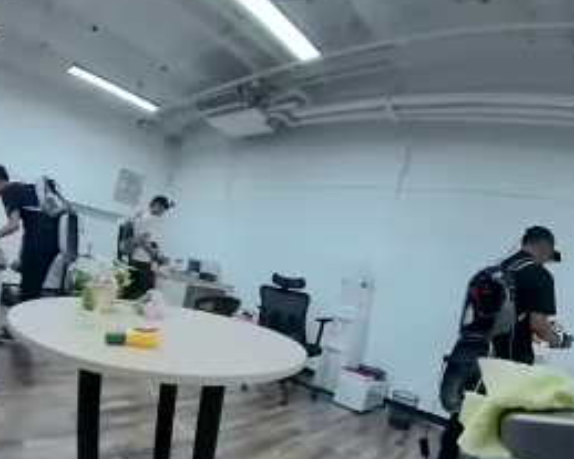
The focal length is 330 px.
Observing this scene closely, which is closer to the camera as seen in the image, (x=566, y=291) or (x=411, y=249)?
(x=566, y=291)

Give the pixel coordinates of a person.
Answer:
[519, 318]

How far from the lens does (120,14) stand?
3.685 metres

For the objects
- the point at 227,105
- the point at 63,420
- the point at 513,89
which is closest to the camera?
the point at 63,420

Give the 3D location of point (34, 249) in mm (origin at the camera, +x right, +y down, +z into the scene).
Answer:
(-2202, 85, 2643)

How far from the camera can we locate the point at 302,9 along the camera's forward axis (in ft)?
10.374

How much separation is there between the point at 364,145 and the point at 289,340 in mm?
3176

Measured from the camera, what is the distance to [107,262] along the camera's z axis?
120.5cm

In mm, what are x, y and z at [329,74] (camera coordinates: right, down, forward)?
(458, -1821, 3881)

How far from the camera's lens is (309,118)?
4.062m

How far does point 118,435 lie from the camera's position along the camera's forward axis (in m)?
1.576

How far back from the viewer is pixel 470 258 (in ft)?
9.515

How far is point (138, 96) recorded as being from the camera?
4406 millimetres

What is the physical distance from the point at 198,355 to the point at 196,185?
5158mm

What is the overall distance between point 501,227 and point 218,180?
13.429ft

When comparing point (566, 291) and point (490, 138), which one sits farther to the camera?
point (490, 138)

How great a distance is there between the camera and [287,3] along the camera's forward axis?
10.163 feet

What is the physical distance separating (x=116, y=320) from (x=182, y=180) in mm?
5249
